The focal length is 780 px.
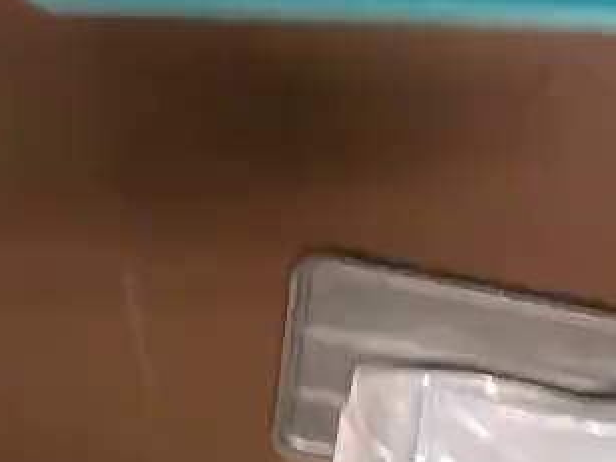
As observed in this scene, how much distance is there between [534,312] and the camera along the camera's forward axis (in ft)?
1.271

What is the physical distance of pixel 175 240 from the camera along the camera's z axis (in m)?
0.411

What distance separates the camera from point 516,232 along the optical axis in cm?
36.8

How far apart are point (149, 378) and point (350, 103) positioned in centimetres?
21.3

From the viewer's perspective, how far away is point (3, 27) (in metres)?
0.370

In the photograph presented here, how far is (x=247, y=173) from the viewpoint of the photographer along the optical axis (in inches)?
15.05

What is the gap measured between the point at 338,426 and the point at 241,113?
0.644 ft

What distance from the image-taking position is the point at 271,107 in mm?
363

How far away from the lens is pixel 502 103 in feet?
1.109

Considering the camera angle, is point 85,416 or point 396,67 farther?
point 85,416

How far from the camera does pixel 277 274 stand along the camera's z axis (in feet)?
1.341

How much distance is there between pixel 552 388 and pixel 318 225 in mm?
157

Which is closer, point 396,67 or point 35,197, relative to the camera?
point 396,67

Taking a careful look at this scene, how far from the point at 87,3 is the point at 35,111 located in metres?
0.152

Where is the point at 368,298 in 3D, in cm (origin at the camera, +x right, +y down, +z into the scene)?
(3.2, 3.5, 40.4)

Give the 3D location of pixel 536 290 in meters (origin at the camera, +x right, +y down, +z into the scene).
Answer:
(0.116, 0.030, 0.382)

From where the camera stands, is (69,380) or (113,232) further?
(69,380)
